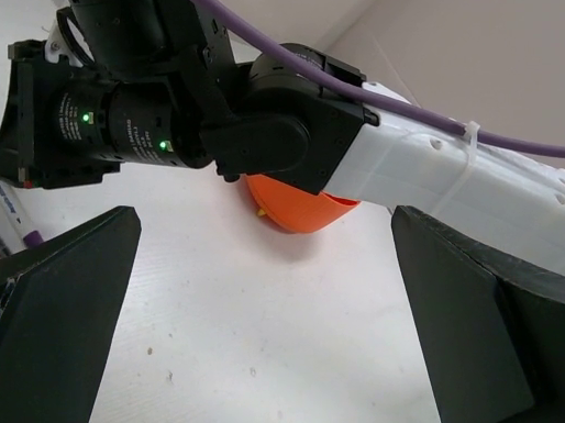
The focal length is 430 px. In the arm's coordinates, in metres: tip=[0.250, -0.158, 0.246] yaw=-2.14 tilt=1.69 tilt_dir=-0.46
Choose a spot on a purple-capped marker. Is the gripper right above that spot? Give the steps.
Purple-capped marker: at (18, 216)
Going straight down, the gripper lands at: (27, 408)
Offset right in the picture ≈ -0.063 m
Offset up in the picture ≈ 0.126 m
Picture right, in the arm's axes = (cos(yaw), sin(yaw)) = (cos(-2.14), sin(-2.14)) = (-0.539, -0.842)
Picture up, in the arm's axes = (-sin(yaw), cos(yaw)) = (0.842, -0.539)
Move = offset right * picture right + offset up * picture up = -0.063 * (-0.539, -0.842) + 0.126 * (0.842, -0.539) = (0.140, -0.015) m
New position = tip + move = (0.250, -0.158) + (0.140, -0.015) = (0.390, -0.173) m
Length of the move = sqrt(0.140^2 + (-0.015)^2) = 0.141 m
Lined up (within 0.02 m)? 0.141 >= 0.02, so no
